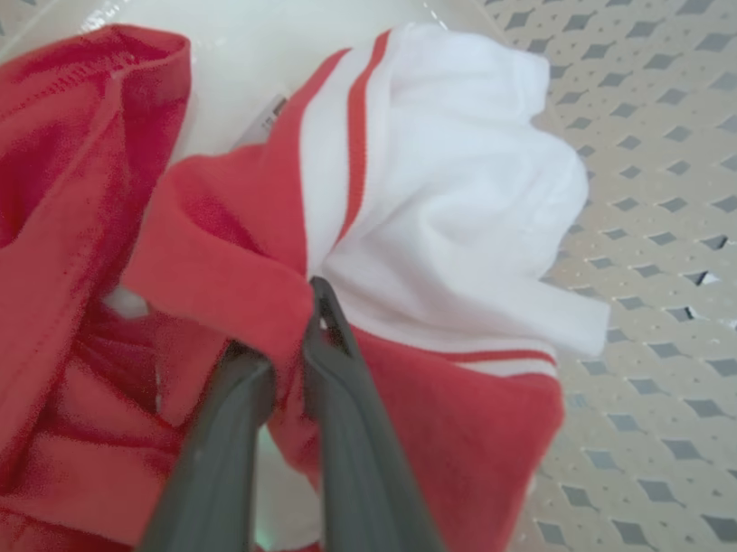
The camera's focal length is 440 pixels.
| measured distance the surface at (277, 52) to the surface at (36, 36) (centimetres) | 7.8 |
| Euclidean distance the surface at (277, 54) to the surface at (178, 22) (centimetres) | 3.5 |
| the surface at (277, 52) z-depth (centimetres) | 15.2 |
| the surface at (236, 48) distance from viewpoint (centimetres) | 14.7 |
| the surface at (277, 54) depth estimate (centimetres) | 15.2 |
